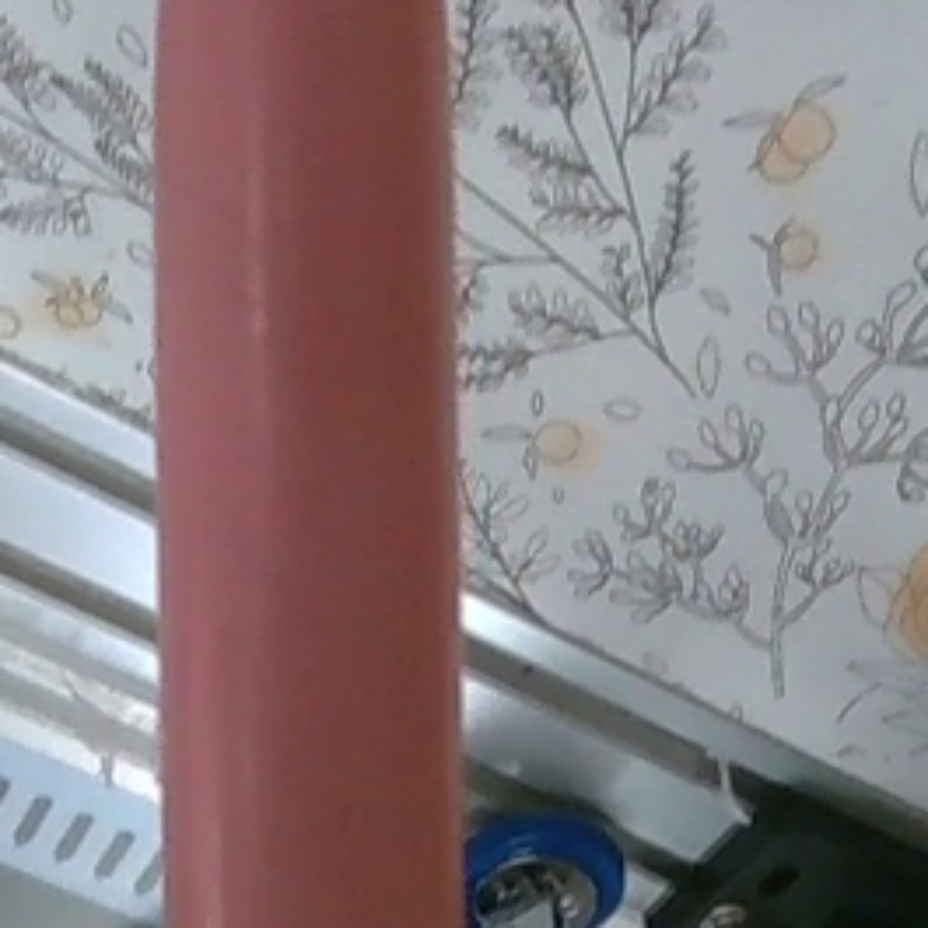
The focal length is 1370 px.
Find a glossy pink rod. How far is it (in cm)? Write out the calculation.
Pixel: (302, 57)
Endpoints: (164, 586), (455, 582)
Span in the image = sqrt((455 - 164)**2 + (586 - 582)**2) = 291 px
Real span ~ 1.2 cm
Distance = focal length * real span / span in the image = 1370 * 1.2 / 291 = 5.6 cm
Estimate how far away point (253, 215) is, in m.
0.054
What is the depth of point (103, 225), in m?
0.249
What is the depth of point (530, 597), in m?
0.286
